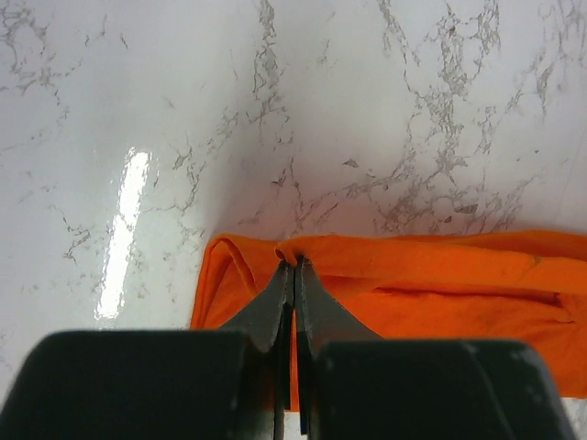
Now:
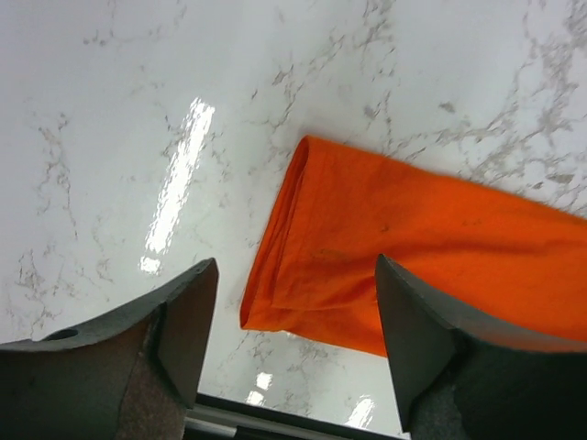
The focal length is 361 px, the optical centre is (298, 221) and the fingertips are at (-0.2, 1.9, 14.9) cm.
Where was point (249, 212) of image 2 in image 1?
[172, 297]
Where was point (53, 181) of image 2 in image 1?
out of view
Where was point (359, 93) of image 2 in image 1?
[263, 163]
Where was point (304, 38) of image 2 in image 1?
[197, 120]
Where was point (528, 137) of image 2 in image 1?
[430, 178]
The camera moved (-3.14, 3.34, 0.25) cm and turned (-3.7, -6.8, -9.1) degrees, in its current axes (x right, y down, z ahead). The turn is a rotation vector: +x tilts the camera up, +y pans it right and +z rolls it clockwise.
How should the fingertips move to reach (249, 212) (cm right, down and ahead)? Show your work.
In image 1: (172, 297)
Lens distortion: small
With the camera's turn undone = (172, 297) rotated by (3.7, 6.8, 9.1) degrees = (211, 254)
Shift in y = 254 - 212 = 42 px
Pixels from centre = 254 - 221 = 33 px
Depth = (focal length * move down - pixels from centre * move ahead) / shift = (361 * 3.34 - 33 * 0.25) / 42 = (1205.74 - 8.25) / 42 = 1197.49 / 42 = 28.5 cm
Right of the camera = (x - centre x) * depth / focal length = (249 - 298) * 28.5 / 361 = -3.9 cm
Down from the camera = (y - centre y) * depth / focal length = (212 - 221) * 28.5 / 361 = -0.7 cm
From the fingertips = (right, down, depth) - fingertips = (-3.9, -0.7, 28.5) - (-0.2, 1.9, 14.9) = (-3.7, -2.6, 13.6) cm
Is that point where the fingertips would close? no
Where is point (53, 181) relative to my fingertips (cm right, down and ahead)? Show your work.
In image 1: out of view, so can't triangulate
Depth ≈ 25.6 cm
Right of the camera ≈ -17.6 cm
Down from the camera ≈ -2.8 cm
From the fingertips = (right, down, depth) - fingertips = (-17.6, -2.8, 25.6) - (-0.2, 1.9, 14.9) = (-17.4, -4.7, 10.7) cm
Is that point where the fingertips would close? no
